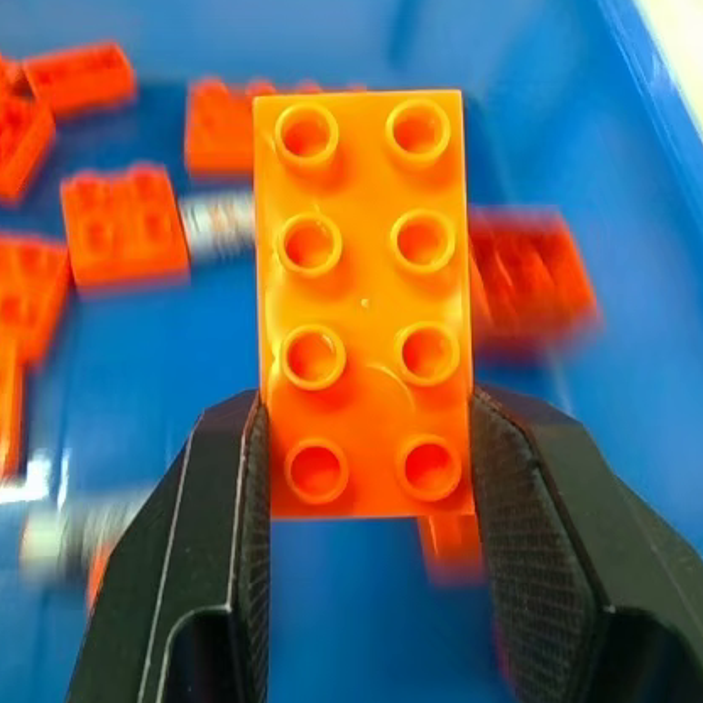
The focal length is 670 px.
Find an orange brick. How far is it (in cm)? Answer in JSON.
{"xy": [360, 198], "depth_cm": 9.6}
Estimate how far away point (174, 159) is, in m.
0.214
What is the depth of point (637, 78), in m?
0.148
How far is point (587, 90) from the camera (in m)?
0.164
